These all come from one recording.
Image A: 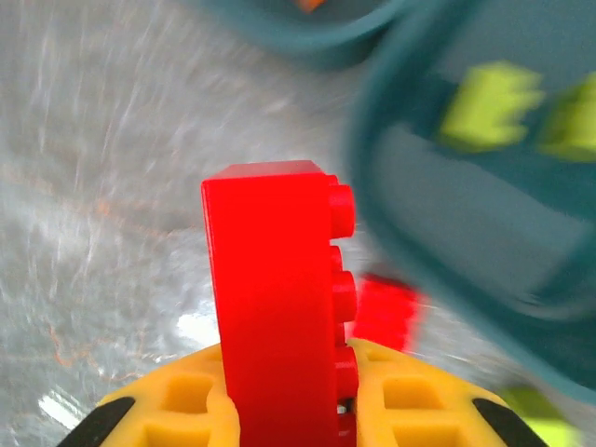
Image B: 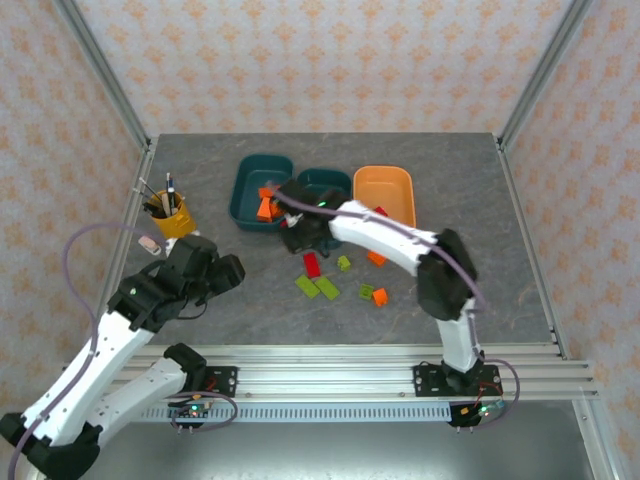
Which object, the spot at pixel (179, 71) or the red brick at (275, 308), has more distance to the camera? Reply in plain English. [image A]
The spot at pixel (179, 71) is deeper.
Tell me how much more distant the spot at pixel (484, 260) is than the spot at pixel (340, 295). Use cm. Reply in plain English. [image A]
About 12.5 centimetres.
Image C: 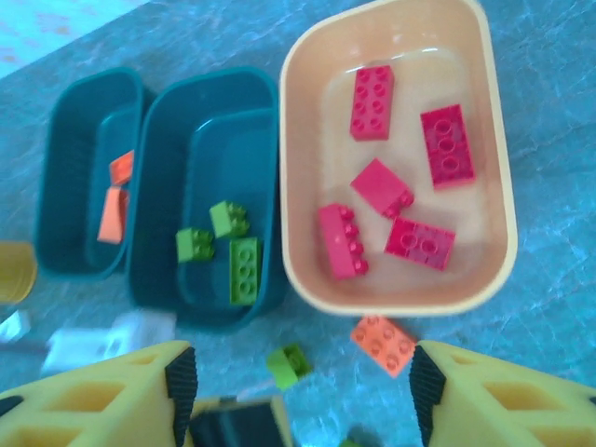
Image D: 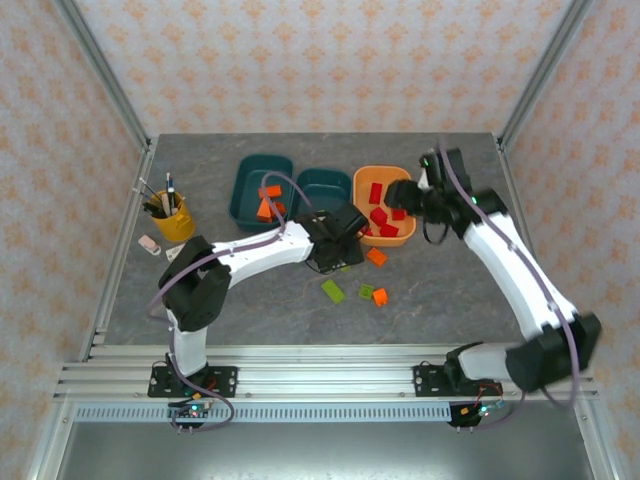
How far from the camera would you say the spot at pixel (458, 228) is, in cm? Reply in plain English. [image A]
The camera is 18.9 centimetres from the spot at pixel (458, 228).
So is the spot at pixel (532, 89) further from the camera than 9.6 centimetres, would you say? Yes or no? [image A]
yes
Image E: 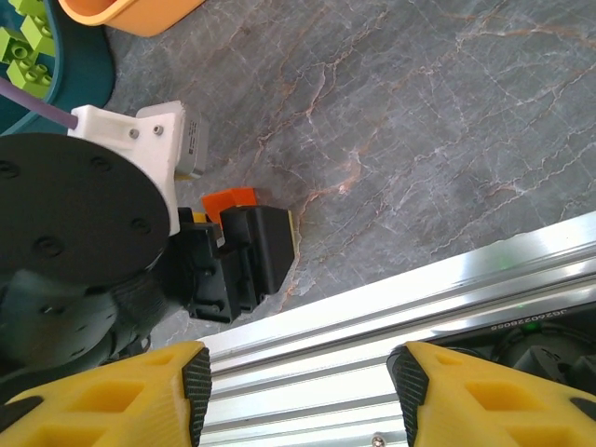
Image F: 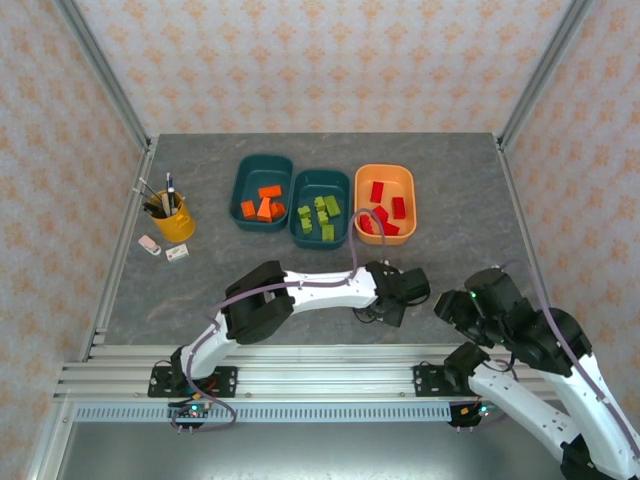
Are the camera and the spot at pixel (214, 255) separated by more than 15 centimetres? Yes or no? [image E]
yes
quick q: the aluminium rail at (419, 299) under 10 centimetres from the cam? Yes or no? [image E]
no
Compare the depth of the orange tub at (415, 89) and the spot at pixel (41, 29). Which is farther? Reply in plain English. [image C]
It's the spot at pixel (41, 29).
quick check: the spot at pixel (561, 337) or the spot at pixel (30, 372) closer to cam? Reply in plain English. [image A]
It looks like the spot at pixel (561, 337) is nearer.
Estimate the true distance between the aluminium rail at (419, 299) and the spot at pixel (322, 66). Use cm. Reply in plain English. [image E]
It's about 18.7 centimetres.
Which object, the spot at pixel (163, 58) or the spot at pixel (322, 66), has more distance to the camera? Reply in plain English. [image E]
The spot at pixel (163, 58) is further away.
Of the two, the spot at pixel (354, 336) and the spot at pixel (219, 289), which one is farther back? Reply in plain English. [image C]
Farther: the spot at pixel (219, 289)
